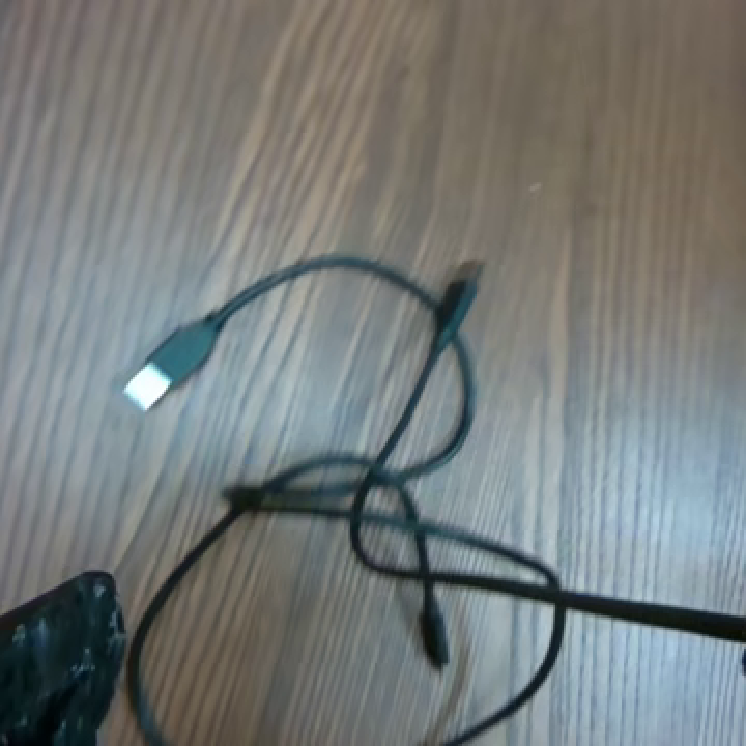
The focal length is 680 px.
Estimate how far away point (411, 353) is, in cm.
31.6
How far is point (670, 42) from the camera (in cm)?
38.5
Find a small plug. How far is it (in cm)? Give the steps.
Pixel: (179, 359)
Endpoints: (135, 401), (212, 323)
Span in pixels = √((212 - 135)² + (401 - 323)²) = 110 px
True span ≈ 4.5 cm
Distance = focal length · true span / span in pixels = 680 · 4.5 / 110 = 27.8 cm
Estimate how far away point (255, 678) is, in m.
0.278
